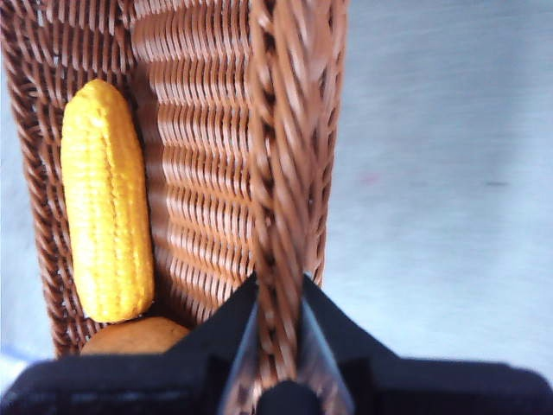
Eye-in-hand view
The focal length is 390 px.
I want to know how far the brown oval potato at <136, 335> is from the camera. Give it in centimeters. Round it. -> 21 centimeters
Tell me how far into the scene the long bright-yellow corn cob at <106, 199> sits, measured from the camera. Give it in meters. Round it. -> 0.21 meters
